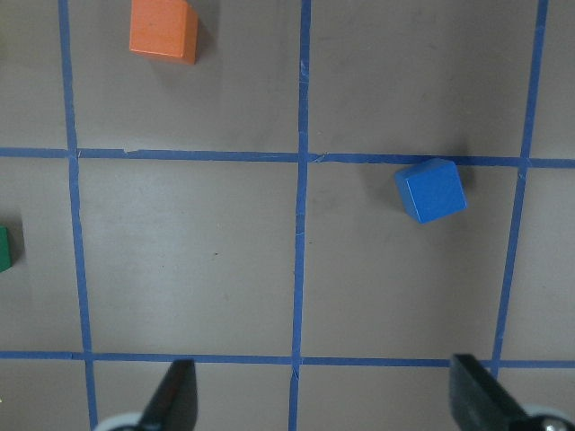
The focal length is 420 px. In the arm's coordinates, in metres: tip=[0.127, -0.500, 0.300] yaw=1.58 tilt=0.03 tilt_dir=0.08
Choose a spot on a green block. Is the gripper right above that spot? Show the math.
Green block: pixel (4, 249)
Going straight down, the gripper lands at: (300, 229)
Offset right in the image ≈ -0.326 m
Offset up in the image ≈ -0.015 m
Image right, in the arm's axes = (cos(yaw), sin(yaw)) = (cos(1.58), sin(1.58)) = (-0.009, 1.000)
Image up, in the arm's axes = (-sin(yaw), cos(yaw)) = (-1.000, -0.009)
Move = offset right × image right + offset up × image up = -0.326 × (-0.009, 1.000) + (-0.015) × (-1.000, -0.009) = (0.018, -0.326) m
New position = tip + move = (0.127, -0.500) + (0.018, -0.326) = (0.145, -0.826) m
Distance to move = √(0.018² + (-0.326)²) = 0.326 m
Lined up (within 0.02 m)? 0.326 ≥ 0.02, so no
